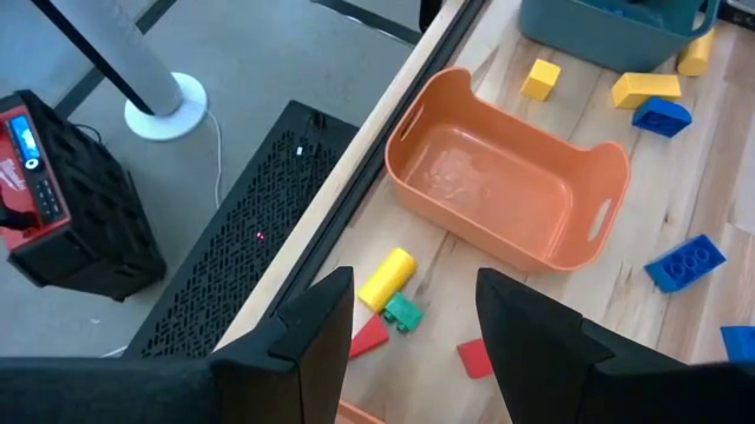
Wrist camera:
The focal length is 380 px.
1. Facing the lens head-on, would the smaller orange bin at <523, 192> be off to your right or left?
left
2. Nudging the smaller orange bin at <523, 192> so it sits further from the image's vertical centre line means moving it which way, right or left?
right
